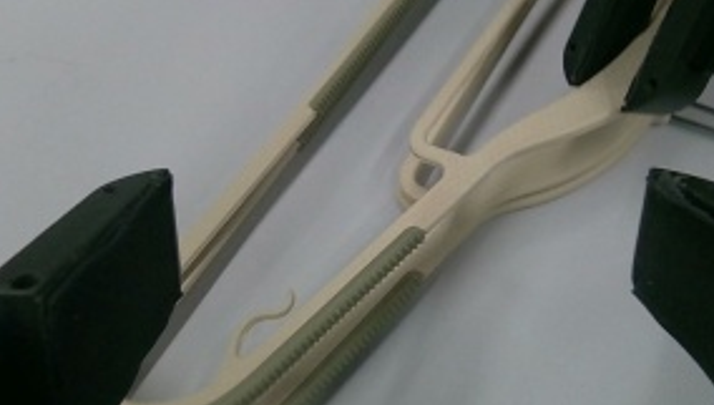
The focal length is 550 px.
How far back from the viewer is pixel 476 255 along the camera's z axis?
0.193 meters

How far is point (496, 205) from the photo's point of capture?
195 millimetres

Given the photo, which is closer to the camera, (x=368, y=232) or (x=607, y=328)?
(x=607, y=328)

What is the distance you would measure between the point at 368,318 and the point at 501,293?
4.6cm

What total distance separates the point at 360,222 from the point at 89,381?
14.3cm

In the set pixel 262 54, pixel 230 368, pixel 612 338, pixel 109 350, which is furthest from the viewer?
pixel 262 54

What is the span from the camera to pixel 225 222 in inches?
8.73

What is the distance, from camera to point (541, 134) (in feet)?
0.585

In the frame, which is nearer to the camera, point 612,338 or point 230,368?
point 612,338

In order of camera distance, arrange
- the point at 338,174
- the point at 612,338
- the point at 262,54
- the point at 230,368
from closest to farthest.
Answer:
the point at 612,338 < the point at 230,368 < the point at 338,174 < the point at 262,54

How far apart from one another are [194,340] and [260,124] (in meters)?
0.094

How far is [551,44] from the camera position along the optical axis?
0.224m

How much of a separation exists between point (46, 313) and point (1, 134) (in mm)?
265

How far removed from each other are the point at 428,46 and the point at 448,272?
4.09 inches

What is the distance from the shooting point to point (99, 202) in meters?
0.081

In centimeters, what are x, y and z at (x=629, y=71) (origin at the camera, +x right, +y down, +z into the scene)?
(8.9, -4.3, 17.6)

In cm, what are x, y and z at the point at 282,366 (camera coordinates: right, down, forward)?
(-2.5, 5.4, 18.6)

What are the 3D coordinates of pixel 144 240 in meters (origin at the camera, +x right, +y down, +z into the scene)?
(-0.032, 0.006, 0.083)

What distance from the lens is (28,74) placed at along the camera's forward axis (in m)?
0.293

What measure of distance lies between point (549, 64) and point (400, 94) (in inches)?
2.43

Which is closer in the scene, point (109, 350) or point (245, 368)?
point (109, 350)

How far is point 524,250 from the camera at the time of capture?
0.190 m

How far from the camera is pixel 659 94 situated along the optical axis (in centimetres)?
15.2
